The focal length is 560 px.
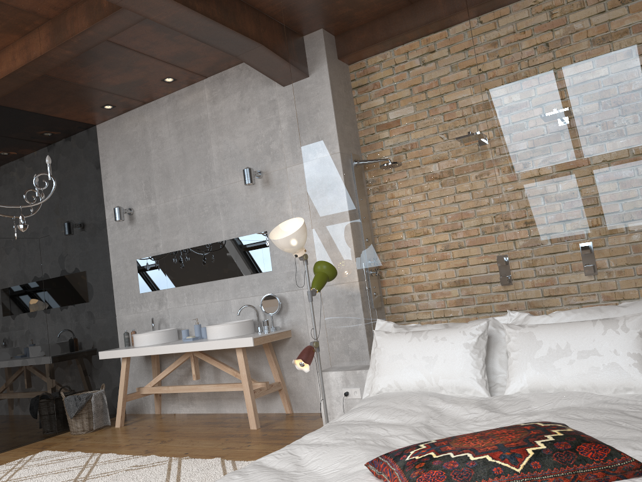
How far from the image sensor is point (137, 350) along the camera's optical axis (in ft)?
17.5

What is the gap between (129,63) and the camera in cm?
509

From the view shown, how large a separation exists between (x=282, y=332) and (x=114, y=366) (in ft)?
7.94

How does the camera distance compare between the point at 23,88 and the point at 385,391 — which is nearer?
the point at 385,391

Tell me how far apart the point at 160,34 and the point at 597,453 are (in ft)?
14.4

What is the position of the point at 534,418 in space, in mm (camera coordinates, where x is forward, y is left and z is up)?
(2327, -893, -741)

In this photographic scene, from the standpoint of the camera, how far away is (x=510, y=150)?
3.47m

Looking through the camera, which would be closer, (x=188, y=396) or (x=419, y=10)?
(x=419, y=10)

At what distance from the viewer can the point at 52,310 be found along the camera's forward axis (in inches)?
226

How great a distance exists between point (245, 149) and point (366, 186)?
1.82 metres

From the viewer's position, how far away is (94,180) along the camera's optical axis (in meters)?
6.44

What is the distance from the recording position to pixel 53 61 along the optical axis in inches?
173

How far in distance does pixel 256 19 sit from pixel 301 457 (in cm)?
343

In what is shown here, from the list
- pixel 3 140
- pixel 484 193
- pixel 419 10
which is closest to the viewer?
pixel 484 193

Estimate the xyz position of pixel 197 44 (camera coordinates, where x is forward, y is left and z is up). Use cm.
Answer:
(491, 109, 174)

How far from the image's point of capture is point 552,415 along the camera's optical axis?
2278mm

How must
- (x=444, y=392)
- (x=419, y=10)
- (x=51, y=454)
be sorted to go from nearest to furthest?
(x=444, y=392) → (x=419, y=10) → (x=51, y=454)

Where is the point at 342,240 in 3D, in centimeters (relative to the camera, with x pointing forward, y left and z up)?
(410, -16, 0)

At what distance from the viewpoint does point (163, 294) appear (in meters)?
5.97

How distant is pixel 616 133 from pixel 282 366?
3.35 metres

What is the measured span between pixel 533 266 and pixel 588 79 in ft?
3.74

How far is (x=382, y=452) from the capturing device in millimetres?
2182

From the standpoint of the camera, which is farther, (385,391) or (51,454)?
(51,454)
